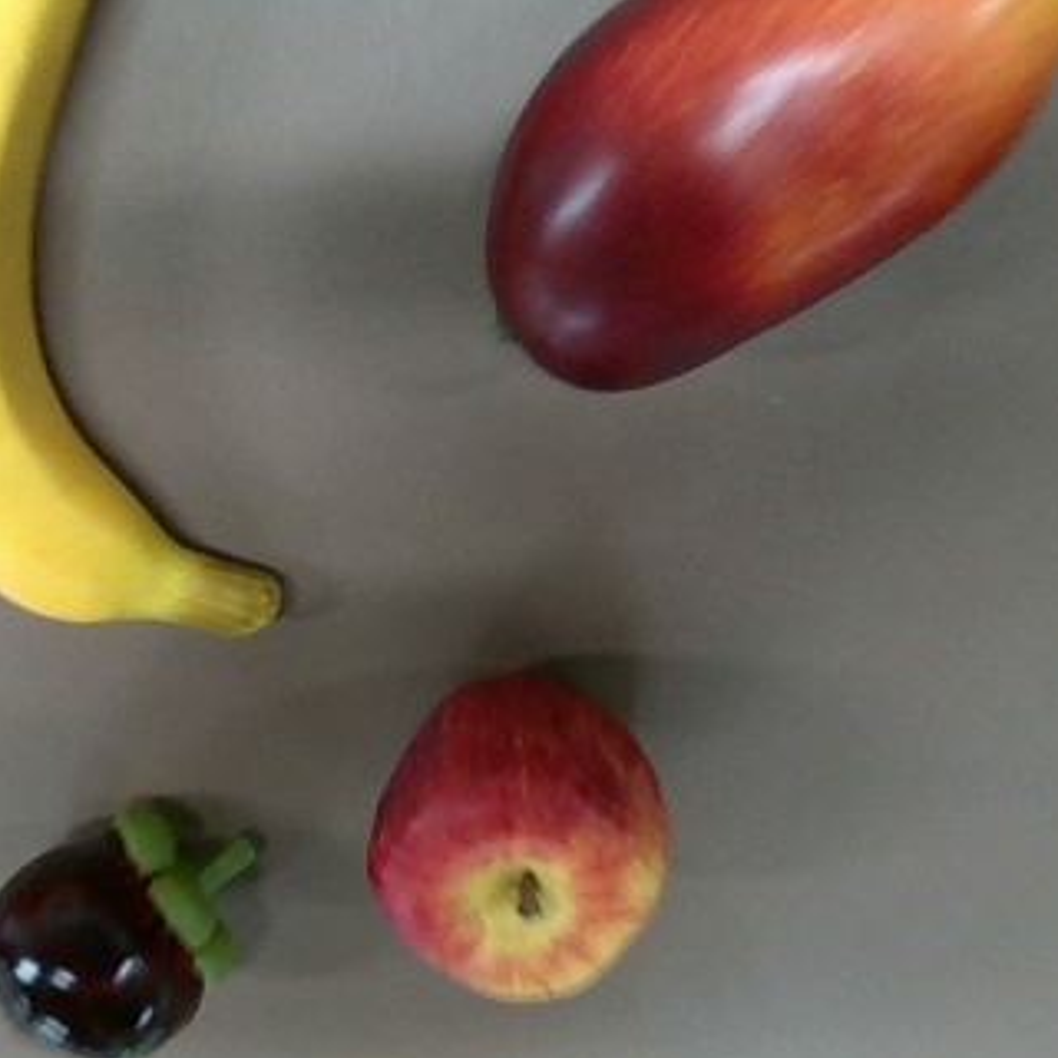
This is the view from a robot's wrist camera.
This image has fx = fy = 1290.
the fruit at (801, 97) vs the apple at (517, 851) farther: the apple
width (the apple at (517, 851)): 7.0cm
